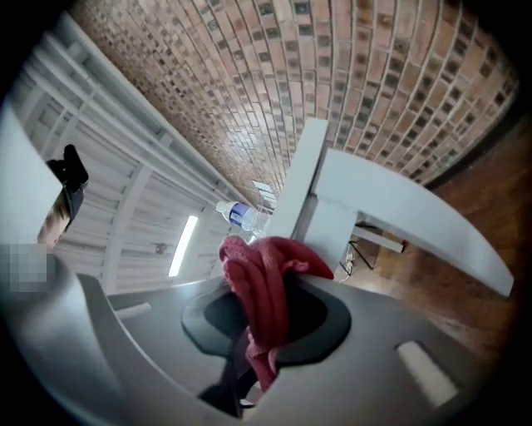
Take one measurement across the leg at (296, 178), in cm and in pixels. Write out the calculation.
Actual size ≈ 2.3 cm
Opposite edges: (287, 174), (311, 184)
Size in pixels = √((311 - 287)² + (184 - 174)²) = 26 px
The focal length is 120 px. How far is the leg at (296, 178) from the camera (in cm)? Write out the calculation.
Distance from the camera = focal length × actual size / size in pixels = 120 × 2.3 / 26 = 10.6 cm
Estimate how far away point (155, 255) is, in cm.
188.4
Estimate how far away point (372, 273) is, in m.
0.824
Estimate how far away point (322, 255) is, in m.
0.104
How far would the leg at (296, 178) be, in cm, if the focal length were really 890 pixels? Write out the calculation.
Distance from the camera = focal length × actual size / size in pixels = 890 × 2.3 / 26 = 78.7 cm
